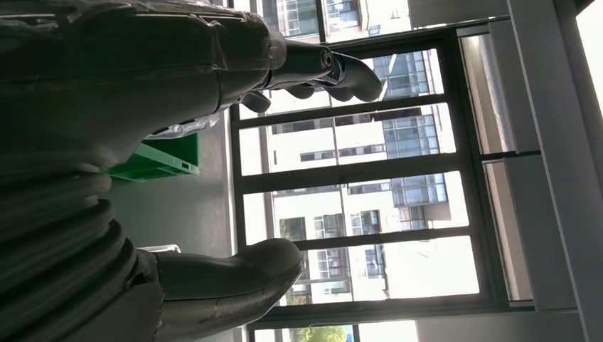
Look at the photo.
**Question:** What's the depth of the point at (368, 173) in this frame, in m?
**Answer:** 2.19 metres

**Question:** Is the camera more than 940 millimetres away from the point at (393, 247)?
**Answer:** yes

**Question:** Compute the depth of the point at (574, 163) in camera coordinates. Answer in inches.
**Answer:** 64 inches

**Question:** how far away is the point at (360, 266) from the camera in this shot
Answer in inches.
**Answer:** 82 inches

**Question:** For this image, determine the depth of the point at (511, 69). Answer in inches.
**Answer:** 75 inches

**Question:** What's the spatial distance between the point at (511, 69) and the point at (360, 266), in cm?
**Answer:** 159 centimetres

